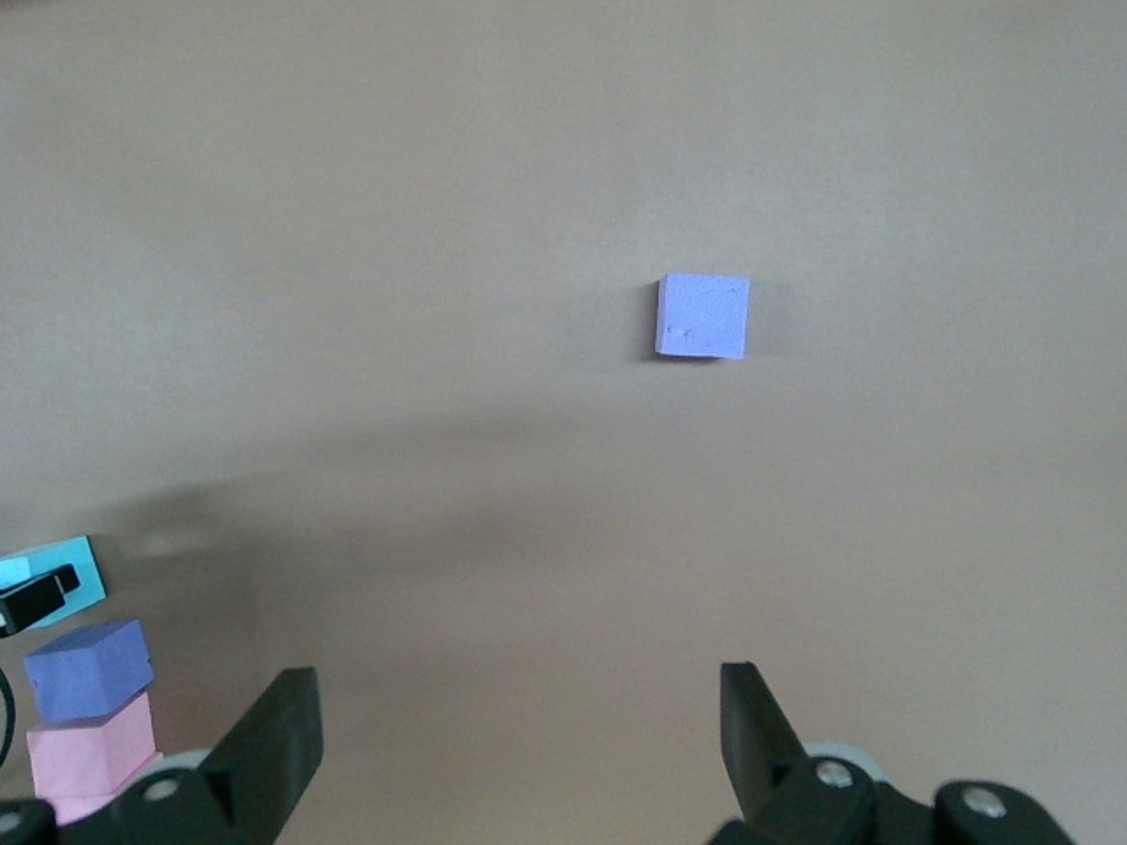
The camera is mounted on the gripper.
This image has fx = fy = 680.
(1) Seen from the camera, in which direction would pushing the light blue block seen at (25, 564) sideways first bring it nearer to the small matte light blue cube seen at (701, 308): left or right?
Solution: right
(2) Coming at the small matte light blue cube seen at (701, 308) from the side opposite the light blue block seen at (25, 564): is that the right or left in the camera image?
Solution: right
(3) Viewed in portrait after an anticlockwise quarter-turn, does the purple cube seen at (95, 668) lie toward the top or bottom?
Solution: bottom
